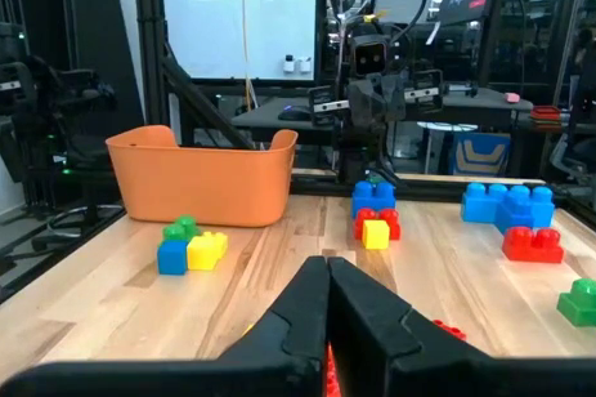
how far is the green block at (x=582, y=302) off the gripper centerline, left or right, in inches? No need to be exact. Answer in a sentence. The left/right gap between the gripper fingers and the green block at (x=582, y=302) measures 11 inches to the right.
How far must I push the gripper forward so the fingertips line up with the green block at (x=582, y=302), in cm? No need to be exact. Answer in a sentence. The approach-axis offset between the TCP and the green block at (x=582, y=302) is 25 centimeters.
